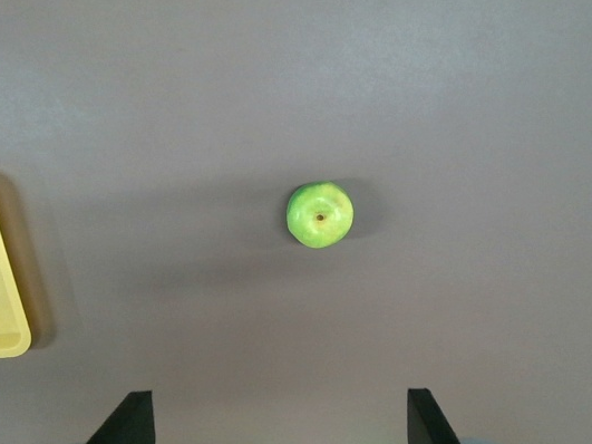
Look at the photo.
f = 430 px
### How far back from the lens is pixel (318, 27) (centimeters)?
51.0 centimeters.

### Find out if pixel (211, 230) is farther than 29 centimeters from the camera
yes

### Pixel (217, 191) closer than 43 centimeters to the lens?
no

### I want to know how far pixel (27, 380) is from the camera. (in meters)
About 0.659 meters from the camera.

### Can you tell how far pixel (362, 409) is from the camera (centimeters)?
63.4 centimeters or so.

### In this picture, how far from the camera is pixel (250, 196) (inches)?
I'd estimate 22.3 inches.

